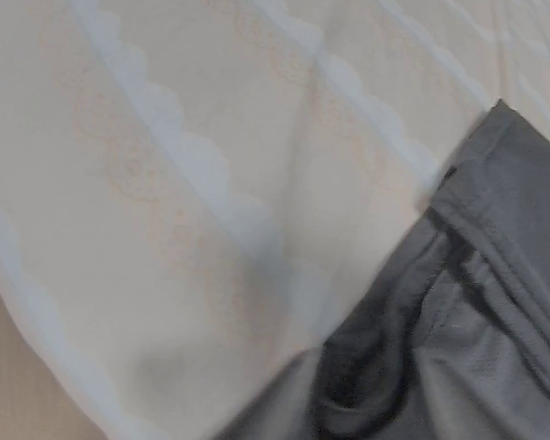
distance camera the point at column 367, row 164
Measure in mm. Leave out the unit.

117

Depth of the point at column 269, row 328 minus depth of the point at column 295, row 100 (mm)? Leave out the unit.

-24

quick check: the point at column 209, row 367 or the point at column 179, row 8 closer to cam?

point at column 209, row 367

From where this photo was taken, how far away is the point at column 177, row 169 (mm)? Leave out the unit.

107

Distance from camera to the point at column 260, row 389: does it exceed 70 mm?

yep

